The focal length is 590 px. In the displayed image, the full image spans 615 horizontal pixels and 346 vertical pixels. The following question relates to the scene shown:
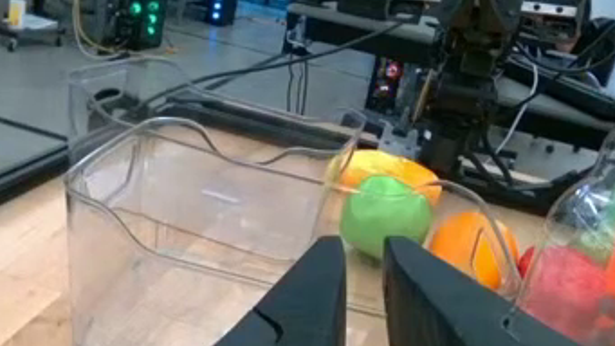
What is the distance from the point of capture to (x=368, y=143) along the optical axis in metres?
0.804

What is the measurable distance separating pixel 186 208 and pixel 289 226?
0.300ft

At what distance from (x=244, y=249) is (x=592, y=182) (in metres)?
0.312

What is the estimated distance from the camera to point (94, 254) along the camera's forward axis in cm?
32.1

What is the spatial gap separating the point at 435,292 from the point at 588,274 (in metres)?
0.210

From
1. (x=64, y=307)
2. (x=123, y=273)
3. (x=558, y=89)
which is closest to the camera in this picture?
(x=123, y=273)

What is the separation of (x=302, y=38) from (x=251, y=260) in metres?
0.873

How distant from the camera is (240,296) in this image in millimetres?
330

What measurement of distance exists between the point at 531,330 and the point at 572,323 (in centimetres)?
22.6

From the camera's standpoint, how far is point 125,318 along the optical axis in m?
0.341

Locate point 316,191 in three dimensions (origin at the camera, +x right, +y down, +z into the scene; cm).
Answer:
(0.8, 1.6, 50.2)

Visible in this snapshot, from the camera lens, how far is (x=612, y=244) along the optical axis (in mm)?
253

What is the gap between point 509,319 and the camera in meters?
0.072

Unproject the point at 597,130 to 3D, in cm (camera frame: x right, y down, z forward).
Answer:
(54.3, -7.9, 108.6)

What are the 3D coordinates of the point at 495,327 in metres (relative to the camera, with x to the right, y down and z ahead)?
(0.022, 0.018, 0.070)

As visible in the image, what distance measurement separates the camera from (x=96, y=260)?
1.055 ft

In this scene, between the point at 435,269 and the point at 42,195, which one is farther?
the point at 42,195

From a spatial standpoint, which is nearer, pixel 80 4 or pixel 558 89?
pixel 558 89

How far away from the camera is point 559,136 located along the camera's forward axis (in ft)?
3.656

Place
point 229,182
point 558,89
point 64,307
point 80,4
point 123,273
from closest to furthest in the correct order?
point 123,273, point 64,307, point 229,182, point 558,89, point 80,4

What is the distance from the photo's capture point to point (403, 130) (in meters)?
0.848

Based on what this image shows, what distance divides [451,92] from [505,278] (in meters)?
0.410

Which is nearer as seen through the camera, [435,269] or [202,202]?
[435,269]
